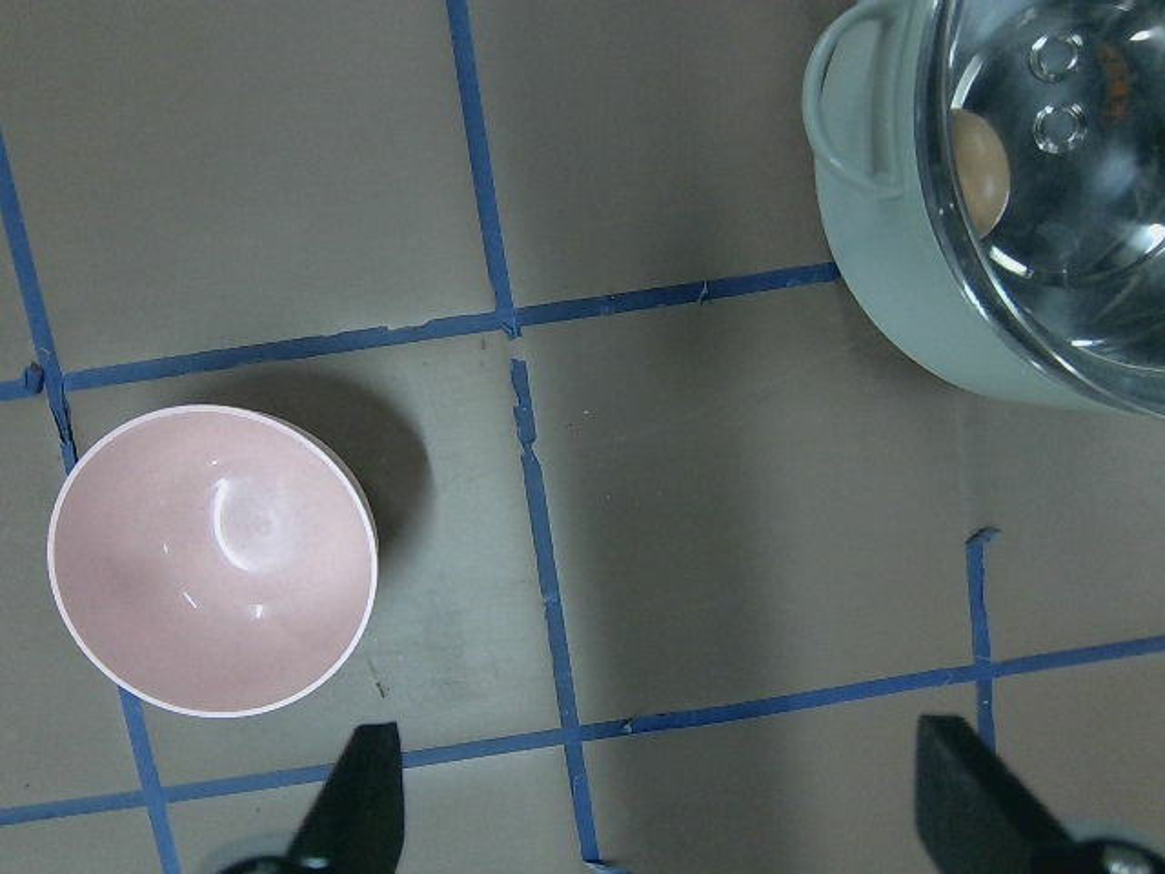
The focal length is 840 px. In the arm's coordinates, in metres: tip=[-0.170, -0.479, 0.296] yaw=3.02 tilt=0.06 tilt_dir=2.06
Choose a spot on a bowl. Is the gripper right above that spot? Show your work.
Bowl: at (212, 532)
Going straight down, the gripper lands at: (591, 460)
Offset right in the image ≈ -0.200 m
Offset up in the image ≈ -0.034 m
Image right, in the arm's axes = (cos(yaw), sin(yaw)) = (cos(3.02), sin(3.02)) = (-0.993, 0.121)
Image up, in the arm's axes = (-sin(yaw), cos(yaw)) = (-0.121, -0.993)
Move = offset right · image right + offset up · image up = -0.200 · (-0.993, 0.121) + (-0.034) · (-0.121, -0.993) = (0.203, 0.010) m
Goal = tip + move = (-0.170, -0.479) + (0.203, 0.010) = (0.033, -0.469) m
Length of the move = √(0.203² + 0.010²) = 0.203 m
Lined up (within 0.02 m)? 0.203 ≥ 0.02, so no
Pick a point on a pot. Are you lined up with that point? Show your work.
Pot: at (989, 135)
Going straight down, the gripper lands at: (591, 460)
Offset right in the image ≈ 0.173 m
Offset up in the image ≈ 0.154 m
Image right, in the arm's axes = (cos(yaw), sin(yaw)) = (cos(3.02), sin(3.02)) = (-0.993, 0.121)
Image up, in the arm's axes = (-sin(yaw), cos(yaw)) = (-0.121, -0.993)
Move = offset right · image right + offset up · image up = 0.173 · (-0.993, 0.121) + 0.154 · (-0.121, -0.993) = (-0.190, -0.132) m
Goal = tip + move = (-0.170, -0.479) + (-0.190, -0.132) = (-0.360, -0.611) m
Length of the move = √((-0.190)² + (-0.132)²) = 0.231 m
Lined up (within 0.02 m)? 0.231 ≥ 0.02, so no
